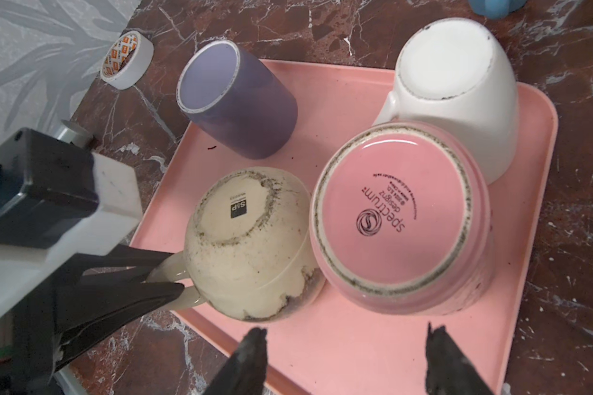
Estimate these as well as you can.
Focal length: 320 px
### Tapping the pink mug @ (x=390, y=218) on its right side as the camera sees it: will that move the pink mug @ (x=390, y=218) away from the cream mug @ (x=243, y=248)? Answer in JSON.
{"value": "no"}

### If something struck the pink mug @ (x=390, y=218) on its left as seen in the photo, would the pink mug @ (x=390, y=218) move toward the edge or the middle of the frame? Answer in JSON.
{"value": "the edge"}

